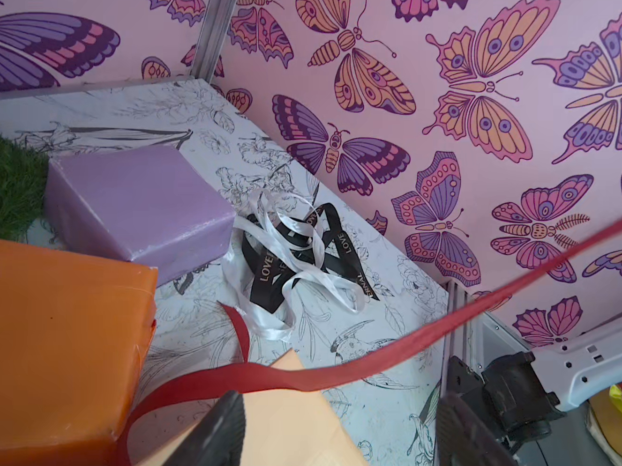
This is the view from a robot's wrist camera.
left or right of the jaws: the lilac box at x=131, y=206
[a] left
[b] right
a
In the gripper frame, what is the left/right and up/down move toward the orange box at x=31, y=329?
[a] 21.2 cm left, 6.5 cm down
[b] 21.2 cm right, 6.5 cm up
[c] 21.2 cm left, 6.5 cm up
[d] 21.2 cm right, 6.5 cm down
a
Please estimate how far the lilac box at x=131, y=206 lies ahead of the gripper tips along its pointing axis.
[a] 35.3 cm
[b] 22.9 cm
b
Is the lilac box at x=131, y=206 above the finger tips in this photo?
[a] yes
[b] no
a
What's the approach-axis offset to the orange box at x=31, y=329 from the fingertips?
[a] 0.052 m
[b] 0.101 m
b
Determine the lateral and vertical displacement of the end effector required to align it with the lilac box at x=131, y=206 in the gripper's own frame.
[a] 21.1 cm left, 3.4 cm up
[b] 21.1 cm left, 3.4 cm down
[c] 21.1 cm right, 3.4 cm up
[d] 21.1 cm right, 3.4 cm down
b
